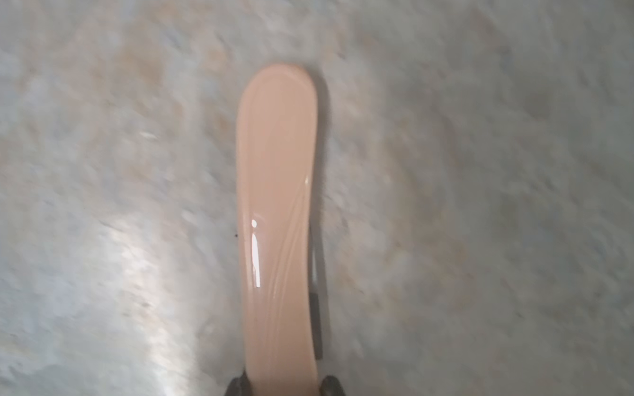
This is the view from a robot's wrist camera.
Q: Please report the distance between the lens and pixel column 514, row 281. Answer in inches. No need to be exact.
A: 4
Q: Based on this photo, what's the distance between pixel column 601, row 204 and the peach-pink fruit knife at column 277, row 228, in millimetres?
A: 106
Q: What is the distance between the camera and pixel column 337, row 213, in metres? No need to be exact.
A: 0.10
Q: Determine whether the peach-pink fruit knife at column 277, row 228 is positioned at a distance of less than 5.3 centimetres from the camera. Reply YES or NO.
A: NO
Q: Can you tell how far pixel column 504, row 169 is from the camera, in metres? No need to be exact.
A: 0.11
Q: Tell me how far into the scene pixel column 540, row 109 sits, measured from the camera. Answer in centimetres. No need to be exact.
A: 11
